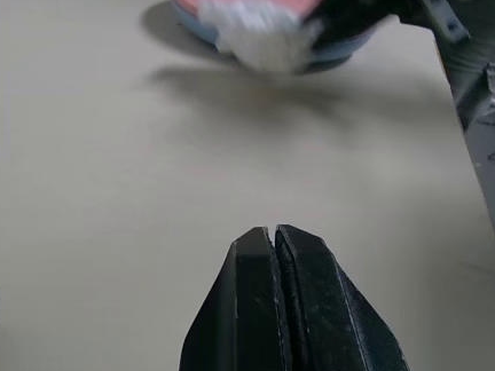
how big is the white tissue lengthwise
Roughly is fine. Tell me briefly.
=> The overall length of the white tissue works out to 91 mm.
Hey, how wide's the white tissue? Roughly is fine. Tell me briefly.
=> The real width of the white tissue is roughly 46 mm.
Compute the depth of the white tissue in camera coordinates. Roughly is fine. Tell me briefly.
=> The range from the camera to the white tissue is 304 mm.
